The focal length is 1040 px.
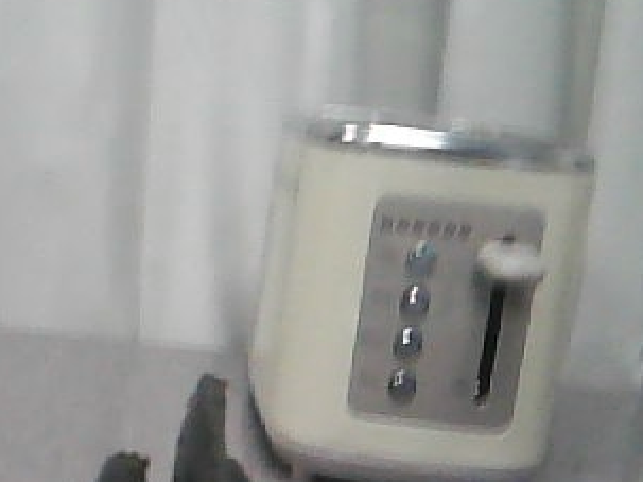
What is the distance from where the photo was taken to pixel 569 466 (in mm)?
645

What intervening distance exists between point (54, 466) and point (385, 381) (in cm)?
17.6

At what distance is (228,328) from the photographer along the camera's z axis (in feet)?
2.599

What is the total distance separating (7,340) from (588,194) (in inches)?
16.66

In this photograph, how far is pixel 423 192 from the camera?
514 mm

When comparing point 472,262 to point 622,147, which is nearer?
point 472,262

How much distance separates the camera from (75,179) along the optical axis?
0.760 meters

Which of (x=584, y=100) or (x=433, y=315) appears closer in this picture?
(x=433, y=315)

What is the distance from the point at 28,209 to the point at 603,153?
16.51 inches

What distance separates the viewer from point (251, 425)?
63.4 cm

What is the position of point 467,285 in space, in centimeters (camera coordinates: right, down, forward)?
(7.1, 2.2, 52.4)

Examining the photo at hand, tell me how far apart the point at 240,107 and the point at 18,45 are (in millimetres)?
167

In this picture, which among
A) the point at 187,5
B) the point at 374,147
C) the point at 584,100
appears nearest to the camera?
the point at 374,147

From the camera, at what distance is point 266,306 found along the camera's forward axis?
0.612m

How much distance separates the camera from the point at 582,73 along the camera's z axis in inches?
31.43

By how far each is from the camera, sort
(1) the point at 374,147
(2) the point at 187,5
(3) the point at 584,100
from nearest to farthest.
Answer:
(1) the point at 374,147 < (2) the point at 187,5 < (3) the point at 584,100

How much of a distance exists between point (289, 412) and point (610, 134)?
1.198 feet

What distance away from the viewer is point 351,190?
0.516 metres

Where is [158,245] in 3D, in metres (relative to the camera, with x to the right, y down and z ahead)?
(-0.122, 0.003, 0.775)

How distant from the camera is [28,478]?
0.503 metres

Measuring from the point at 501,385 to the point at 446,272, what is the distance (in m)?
0.065

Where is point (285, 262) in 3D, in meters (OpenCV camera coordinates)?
(-0.019, 0.011, 0.565)

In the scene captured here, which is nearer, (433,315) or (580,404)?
(433,315)
